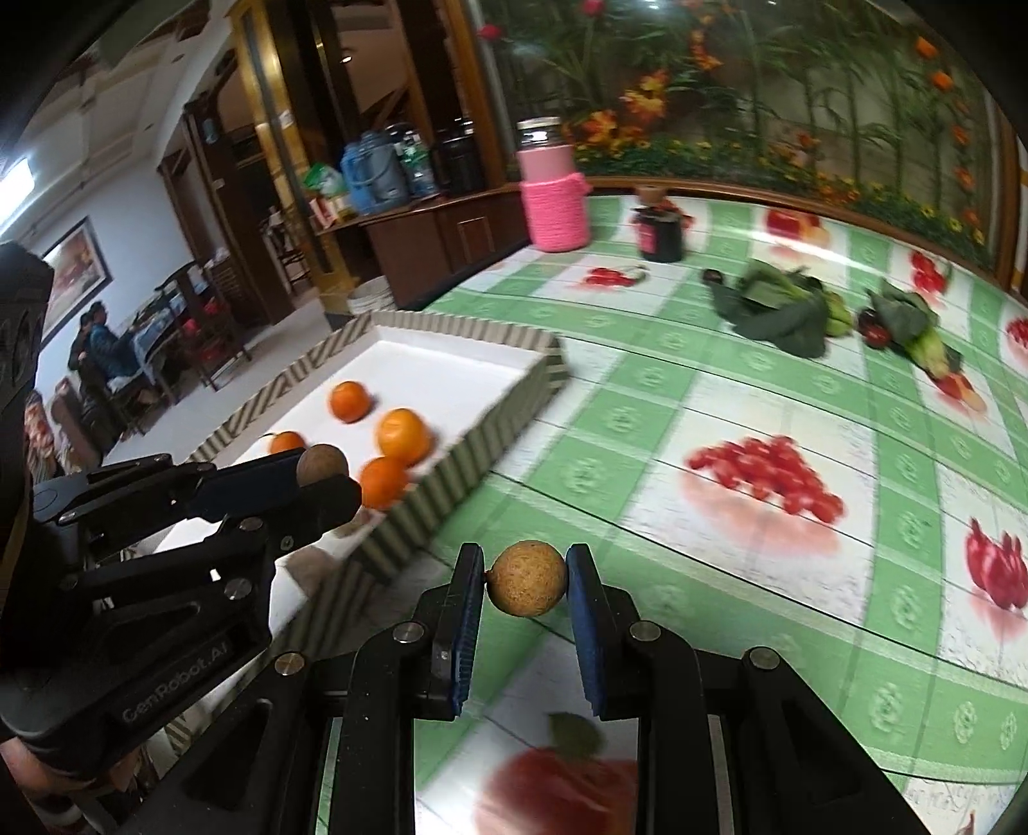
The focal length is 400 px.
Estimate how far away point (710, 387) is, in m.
0.240
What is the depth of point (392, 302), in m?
1.723
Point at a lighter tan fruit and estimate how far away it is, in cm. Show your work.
Pixel: (527, 579)
Opposite edges: (527, 540), (527, 617)
Apparent size = 617 - 540 = 77 px
Real size ≈ 2.3 cm
Distance = focal length · real size / apparent size = 400 · 2.3 / 77 = 11.9 cm
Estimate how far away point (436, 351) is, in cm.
32.6
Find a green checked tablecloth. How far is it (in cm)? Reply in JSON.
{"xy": [707, 579], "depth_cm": 15.7}
